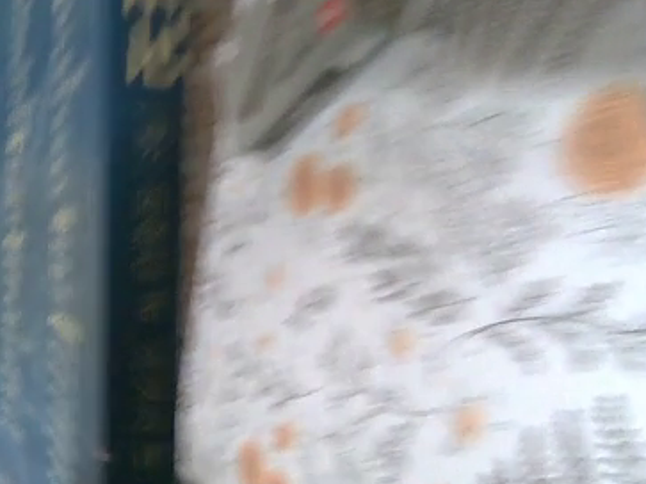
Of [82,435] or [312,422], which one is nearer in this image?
[82,435]

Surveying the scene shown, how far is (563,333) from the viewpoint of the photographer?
275 mm

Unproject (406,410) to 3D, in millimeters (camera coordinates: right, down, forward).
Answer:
(41, 84, 346)

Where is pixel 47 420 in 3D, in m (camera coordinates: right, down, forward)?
(-0.038, 0.025, 0.091)

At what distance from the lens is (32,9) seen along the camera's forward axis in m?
0.098

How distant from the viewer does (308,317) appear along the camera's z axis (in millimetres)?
431

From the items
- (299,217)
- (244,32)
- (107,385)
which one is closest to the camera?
(107,385)

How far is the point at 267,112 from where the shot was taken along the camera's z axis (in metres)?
0.440

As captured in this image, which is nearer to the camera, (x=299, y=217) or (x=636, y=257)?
(x=636, y=257)

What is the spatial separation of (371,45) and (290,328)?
177mm

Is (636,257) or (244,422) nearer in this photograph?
(636,257)

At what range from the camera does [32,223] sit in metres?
0.098

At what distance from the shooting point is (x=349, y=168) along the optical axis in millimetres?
406

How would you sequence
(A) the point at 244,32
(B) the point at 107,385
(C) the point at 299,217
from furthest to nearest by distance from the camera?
(A) the point at 244,32
(C) the point at 299,217
(B) the point at 107,385

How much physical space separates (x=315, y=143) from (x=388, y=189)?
3.25 inches

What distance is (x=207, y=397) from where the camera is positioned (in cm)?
55.1

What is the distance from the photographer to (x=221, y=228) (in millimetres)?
548

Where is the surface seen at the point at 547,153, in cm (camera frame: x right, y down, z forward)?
(8.7, -3.4, 29.0)

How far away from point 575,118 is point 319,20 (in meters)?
0.208

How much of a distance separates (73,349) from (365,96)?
0.333 metres

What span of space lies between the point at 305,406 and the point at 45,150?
35.2cm

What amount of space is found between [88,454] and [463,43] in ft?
0.973

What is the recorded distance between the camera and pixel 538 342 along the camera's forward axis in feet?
0.932
